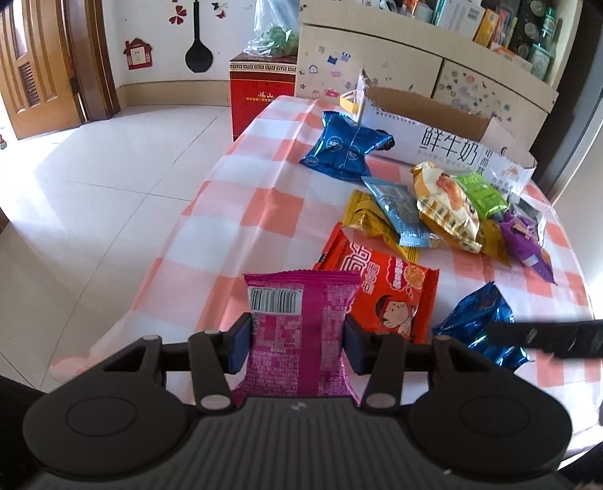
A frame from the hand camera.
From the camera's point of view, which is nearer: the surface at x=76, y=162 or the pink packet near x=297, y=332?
the pink packet near x=297, y=332
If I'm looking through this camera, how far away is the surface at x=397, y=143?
328 millimetres
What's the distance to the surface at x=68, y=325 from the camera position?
439 millimetres
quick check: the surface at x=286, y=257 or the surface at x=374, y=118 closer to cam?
the surface at x=286, y=257
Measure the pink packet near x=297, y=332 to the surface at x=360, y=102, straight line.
301 millimetres
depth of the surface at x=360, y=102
314 millimetres
